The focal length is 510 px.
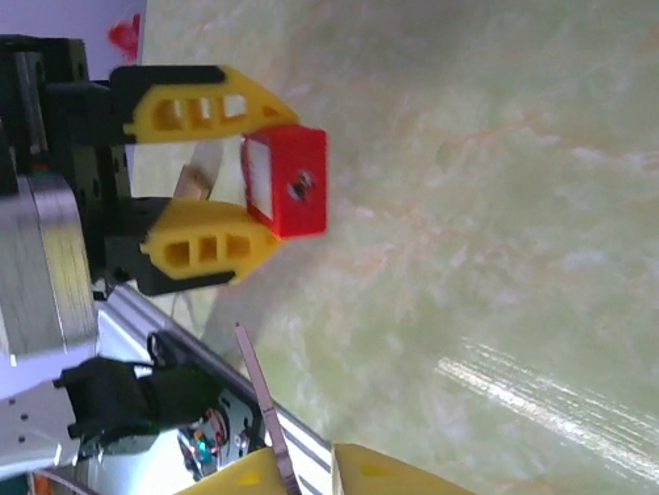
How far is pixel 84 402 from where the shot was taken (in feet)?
1.43

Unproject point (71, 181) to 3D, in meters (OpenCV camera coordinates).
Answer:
(-0.088, -0.023, 0.171)

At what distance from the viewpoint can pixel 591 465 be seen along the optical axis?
275mm

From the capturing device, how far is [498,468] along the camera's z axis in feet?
1.02

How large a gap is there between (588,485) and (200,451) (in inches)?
15.44

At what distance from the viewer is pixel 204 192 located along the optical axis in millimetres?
519

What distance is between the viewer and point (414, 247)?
35.1 cm

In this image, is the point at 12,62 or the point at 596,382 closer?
the point at 12,62

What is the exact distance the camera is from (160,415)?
18.74 inches

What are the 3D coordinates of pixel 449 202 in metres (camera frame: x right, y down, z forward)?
(0.076, -0.028, 0.332)

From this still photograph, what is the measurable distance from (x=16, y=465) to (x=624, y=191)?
0.47 meters

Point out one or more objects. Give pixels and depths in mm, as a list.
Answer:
- thin metal key [267, 406]: 89 mm
- red padlock [285, 183]: 182 mm

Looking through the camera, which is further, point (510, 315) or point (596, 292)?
point (510, 315)

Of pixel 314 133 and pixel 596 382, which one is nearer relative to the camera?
pixel 314 133

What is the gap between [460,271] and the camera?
328mm

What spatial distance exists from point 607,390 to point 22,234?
27.7cm

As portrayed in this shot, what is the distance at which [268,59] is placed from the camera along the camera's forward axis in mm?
452

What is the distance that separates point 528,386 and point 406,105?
19.5 cm
